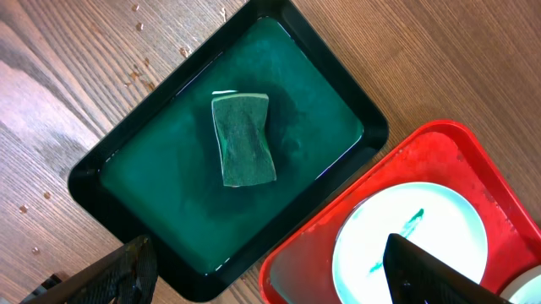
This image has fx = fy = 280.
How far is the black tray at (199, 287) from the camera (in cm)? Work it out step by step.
Real size ≈ 19.1 cm
Opposite edges: (164, 81), (298, 224)
Size in the image = √((298 - 164)² + (224 - 81)²) = 196 px
Depth = focal length × real size / size in the image = 280 × 19.1 / 196 = 27.3 cm
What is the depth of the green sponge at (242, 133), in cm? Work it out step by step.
Real size ≈ 8.8 cm
Opposite edges: (239, 94), (248, 185)
Size in the image = √((248 - 239)² + (185 - 94)²) = 91 px
Depth = focal length × real size / size in the image = 280 × 8.8 / 91 = 27.1 cm
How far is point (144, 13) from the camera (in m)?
0.270
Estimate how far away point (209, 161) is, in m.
0.294
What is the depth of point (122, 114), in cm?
28.1
